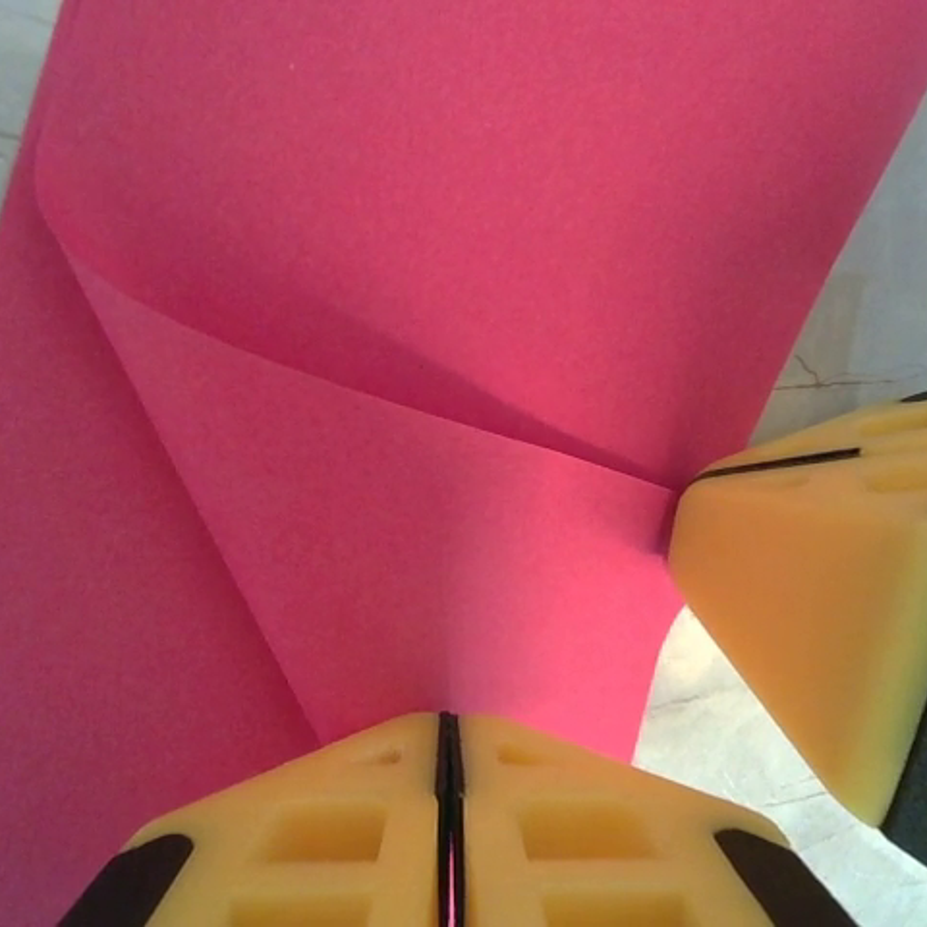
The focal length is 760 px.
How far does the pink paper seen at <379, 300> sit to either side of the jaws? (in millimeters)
left by 7 millimeters
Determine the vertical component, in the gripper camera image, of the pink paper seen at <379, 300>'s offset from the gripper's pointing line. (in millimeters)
up by 53 millimeters
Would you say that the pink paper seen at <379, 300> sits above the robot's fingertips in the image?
yes
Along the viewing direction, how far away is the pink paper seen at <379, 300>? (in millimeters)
79 millimeters
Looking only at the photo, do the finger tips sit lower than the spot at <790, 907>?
no
